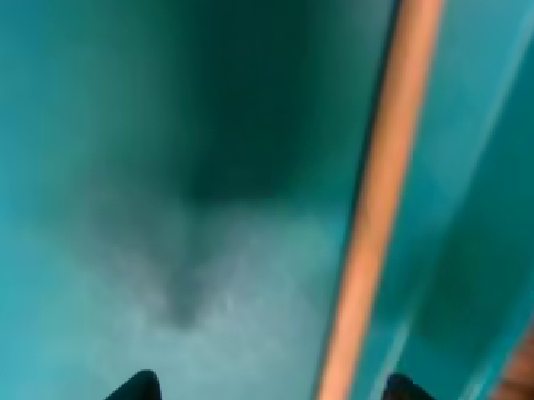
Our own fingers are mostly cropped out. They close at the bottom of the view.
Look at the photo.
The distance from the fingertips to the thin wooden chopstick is 39 mm.
